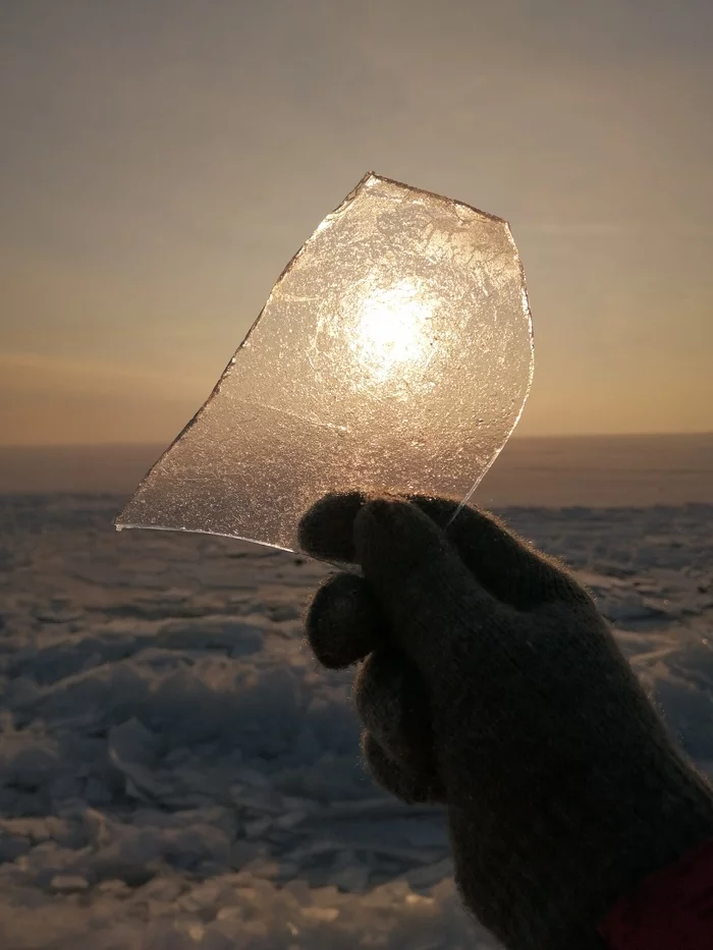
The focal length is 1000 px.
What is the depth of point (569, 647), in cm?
25.5
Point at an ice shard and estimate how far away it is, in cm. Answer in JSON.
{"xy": [358, 373], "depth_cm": 30.7}
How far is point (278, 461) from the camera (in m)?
0.325
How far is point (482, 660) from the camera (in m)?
0.253
